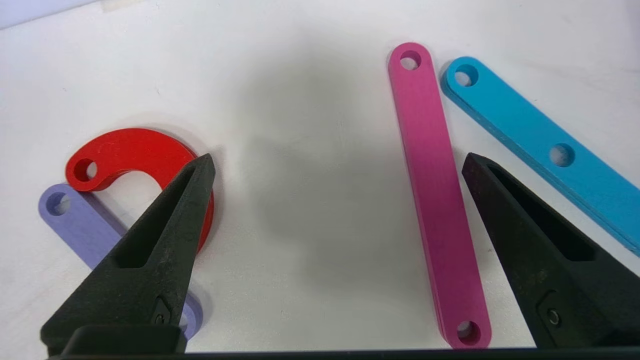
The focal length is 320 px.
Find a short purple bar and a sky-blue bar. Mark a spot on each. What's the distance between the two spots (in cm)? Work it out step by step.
Short purple bar: at (80, 225), depth ≈ 13.6 cm
Sky-blue bar: at (540, 145), depth ≈ 13.3 cm
Gap in the image plane ≈ 19.7 cm
Depth gap = 13.6 - 13.3 = 0.3 cm
Total distance = √(gap in the image plane² + depth gap²) = √(19.7² + 0.3²) = 19.7 cm
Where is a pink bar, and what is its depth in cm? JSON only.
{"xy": [435, 195], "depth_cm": 13.4}
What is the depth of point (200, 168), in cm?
10.8
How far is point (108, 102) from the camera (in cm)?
15.0
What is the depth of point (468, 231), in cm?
13.2
